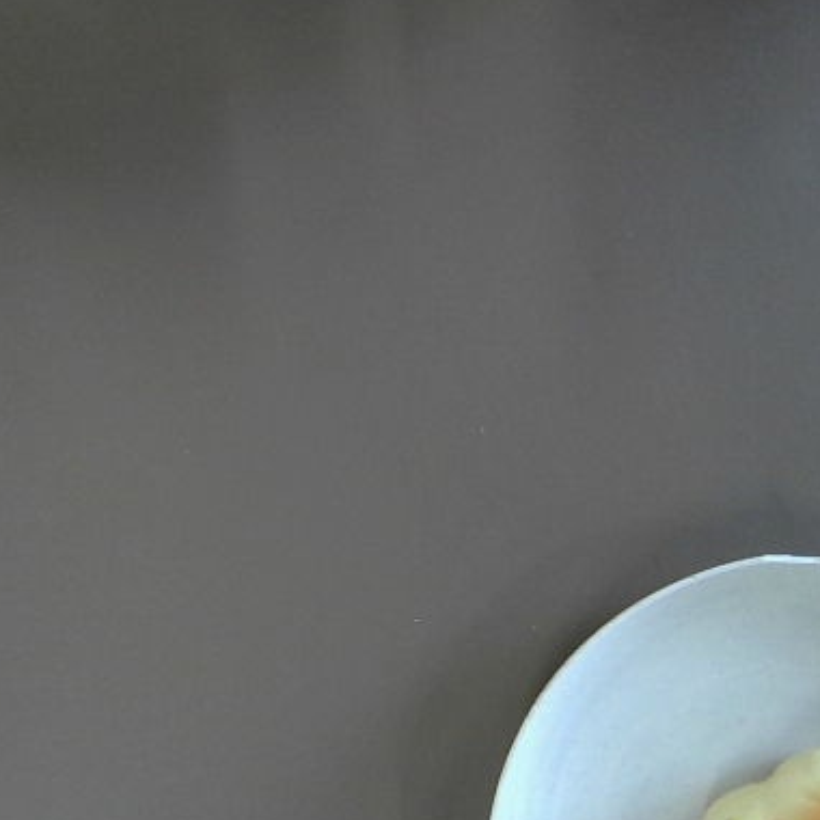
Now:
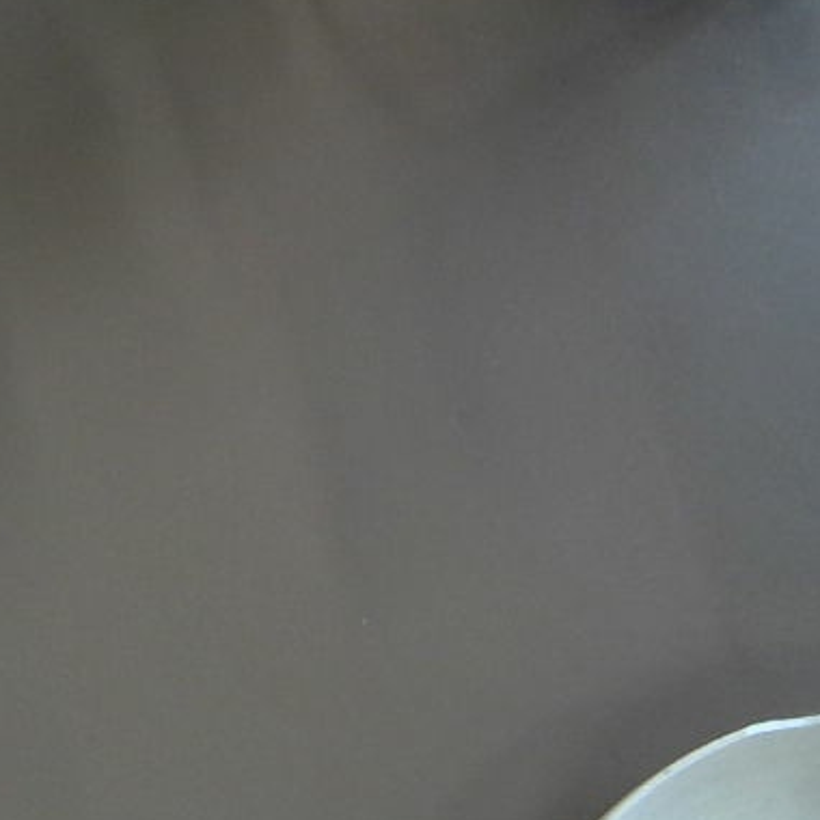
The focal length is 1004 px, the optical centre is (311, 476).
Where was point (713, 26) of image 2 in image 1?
out of view
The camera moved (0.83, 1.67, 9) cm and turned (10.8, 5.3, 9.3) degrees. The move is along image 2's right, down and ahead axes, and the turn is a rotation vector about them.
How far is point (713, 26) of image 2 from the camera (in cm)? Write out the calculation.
In image 1: out of view, so can't triangulate
Depth by eye ≈ 27.1 cm
